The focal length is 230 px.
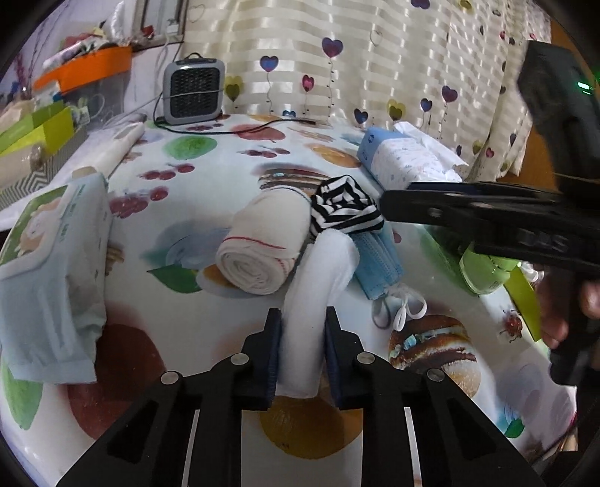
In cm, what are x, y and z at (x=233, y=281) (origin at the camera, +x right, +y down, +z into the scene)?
(-4.3, 1.8, 14.6)

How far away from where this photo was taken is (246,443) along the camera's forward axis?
88 mm

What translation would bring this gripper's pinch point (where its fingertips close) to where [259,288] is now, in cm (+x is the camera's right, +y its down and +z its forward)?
(-2.4, -1.4, 0.9)

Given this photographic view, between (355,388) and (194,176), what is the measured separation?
0.831 ft

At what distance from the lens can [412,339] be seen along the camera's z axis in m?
0.147

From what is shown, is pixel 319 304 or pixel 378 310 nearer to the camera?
pixel 319 304

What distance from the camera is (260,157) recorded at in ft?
0.940

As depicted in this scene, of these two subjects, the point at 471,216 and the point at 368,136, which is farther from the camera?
the point at 368,136

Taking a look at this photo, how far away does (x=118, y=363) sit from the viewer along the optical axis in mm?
96

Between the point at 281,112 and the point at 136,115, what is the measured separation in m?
0.403

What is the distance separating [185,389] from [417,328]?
0.522 feet

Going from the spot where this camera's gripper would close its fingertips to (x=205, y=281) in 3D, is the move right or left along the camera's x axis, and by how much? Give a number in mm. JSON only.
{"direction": "left", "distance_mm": 65}

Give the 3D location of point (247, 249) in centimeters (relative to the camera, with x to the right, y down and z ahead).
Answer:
(-2.8, -0.3, 12.2)

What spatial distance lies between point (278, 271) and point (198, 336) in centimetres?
6.3

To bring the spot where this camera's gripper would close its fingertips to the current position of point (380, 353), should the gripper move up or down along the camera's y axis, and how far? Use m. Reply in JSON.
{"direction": "down", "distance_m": 0.030}

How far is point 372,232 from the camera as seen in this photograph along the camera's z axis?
16.8 cm

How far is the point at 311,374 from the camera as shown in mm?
91

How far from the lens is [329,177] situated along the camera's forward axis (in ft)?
0.910

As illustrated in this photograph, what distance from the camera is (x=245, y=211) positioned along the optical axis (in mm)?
142

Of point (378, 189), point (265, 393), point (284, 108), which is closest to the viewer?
point (265, 393)

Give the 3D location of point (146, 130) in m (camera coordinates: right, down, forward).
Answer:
(-0.300, -0.243, 0.329)

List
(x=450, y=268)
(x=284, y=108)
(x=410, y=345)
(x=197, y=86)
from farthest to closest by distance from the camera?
(x=284, y=108), (x=197, y=86), (x=450, y=268), (x=410, y=345)

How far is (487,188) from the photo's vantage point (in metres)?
0.121

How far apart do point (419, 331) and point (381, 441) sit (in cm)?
13.2

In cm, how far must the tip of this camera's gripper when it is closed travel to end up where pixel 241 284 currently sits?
4.2

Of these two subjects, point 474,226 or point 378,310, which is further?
point 378,310

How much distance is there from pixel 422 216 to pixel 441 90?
0.831 meters
